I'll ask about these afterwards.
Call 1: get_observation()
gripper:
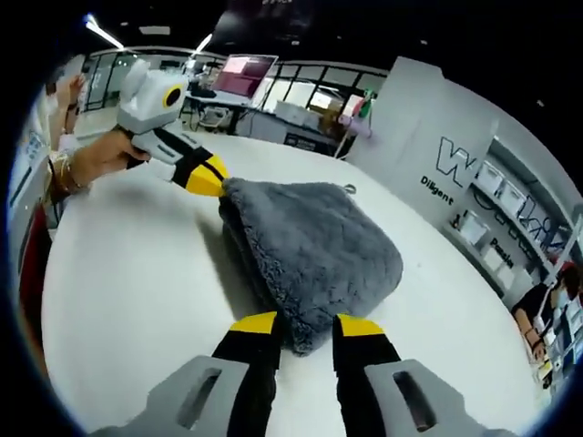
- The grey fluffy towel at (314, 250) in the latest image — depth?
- Approximately 17.0 centimeters.
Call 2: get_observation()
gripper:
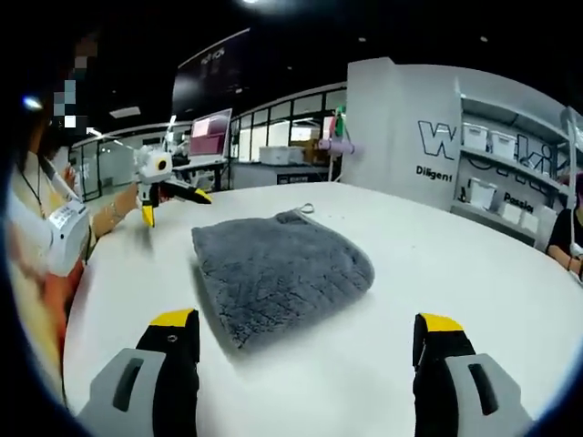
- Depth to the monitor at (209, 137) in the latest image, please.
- Approximately 79.4 centimeters.
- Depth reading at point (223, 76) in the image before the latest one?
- Approximately 66.8 centimeters.
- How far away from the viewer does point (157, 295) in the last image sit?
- Approximately 18.1 centimeters.
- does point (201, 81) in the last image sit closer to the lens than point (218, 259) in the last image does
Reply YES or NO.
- NO.
